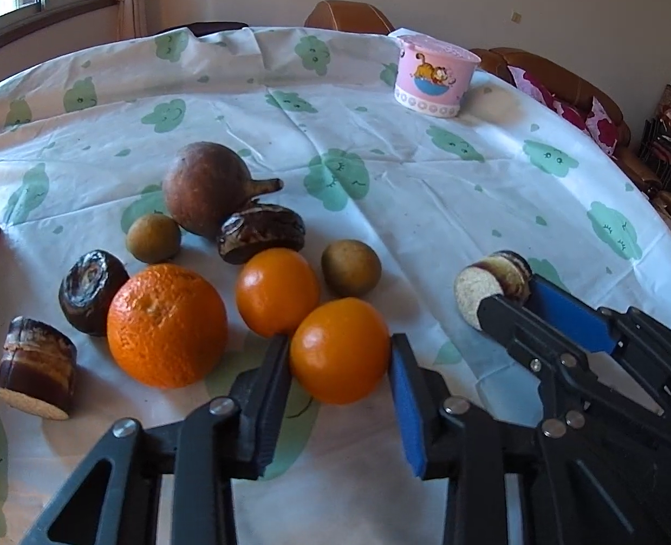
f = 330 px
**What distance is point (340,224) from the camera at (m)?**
0.183 metres.

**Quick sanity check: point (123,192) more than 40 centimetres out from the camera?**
No.

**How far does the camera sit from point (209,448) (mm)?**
62 millimetres.

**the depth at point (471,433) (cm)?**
6.6 centimetres.

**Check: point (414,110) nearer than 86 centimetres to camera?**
Yes.

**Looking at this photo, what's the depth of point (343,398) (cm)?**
10.4 centimetres.

